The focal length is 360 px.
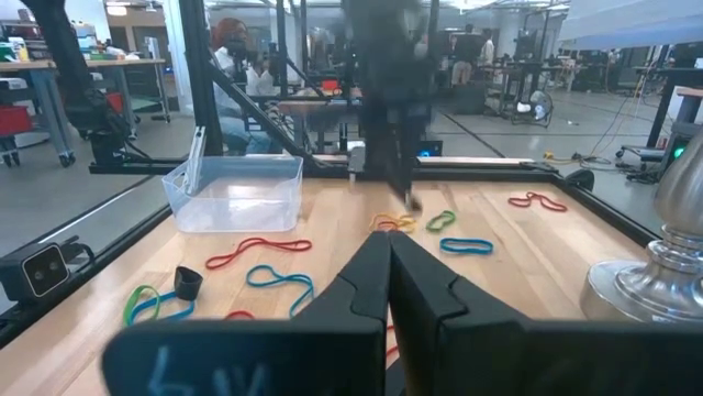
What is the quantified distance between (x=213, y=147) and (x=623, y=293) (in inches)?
28.53

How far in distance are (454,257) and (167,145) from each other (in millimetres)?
3504

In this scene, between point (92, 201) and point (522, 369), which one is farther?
point (92, 201)

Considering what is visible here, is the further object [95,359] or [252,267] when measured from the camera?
[252,267]

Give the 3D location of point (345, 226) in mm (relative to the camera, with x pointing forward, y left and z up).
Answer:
(554, 6, -44)

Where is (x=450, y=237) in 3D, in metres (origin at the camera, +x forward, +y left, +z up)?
(0.521, -0.149, -0.058)

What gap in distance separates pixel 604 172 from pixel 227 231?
3705mm

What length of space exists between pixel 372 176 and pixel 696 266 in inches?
20.56

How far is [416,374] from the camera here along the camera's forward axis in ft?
0.249

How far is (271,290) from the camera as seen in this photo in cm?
39.8

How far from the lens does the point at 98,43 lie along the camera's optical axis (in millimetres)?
3905

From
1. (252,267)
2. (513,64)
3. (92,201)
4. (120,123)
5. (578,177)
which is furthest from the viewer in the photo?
(513,64)

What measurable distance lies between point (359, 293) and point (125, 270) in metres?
0.464

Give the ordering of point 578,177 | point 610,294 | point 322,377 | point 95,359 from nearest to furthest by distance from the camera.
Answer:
point 322,377
point 95,359
point 610,294
point 578,177

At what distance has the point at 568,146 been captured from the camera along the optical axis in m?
3.423

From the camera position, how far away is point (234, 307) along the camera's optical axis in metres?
0.371

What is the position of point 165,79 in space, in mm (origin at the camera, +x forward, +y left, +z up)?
(4396, 2280, 1457)

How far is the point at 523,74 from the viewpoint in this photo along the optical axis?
13.633ft

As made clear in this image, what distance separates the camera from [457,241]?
509 millimetres

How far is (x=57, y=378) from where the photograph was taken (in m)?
0.285

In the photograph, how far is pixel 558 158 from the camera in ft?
10.363

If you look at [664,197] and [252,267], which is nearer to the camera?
[664,197]

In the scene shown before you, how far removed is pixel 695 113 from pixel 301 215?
140.29 inches
